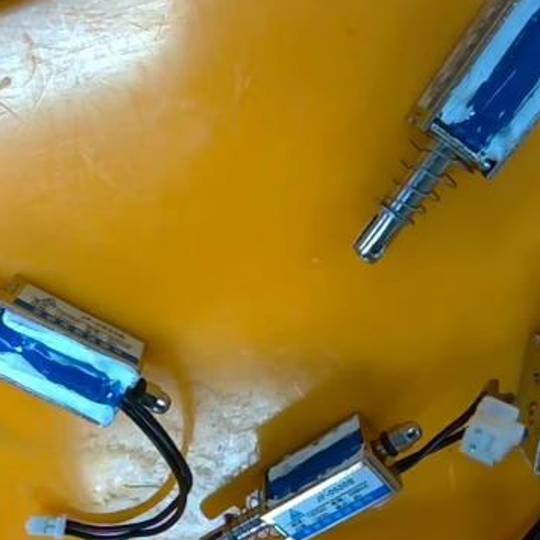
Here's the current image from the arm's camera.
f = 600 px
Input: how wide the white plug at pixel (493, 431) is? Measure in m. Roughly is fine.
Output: 0.01 meters
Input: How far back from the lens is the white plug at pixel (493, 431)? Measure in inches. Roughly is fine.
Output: 5 inches
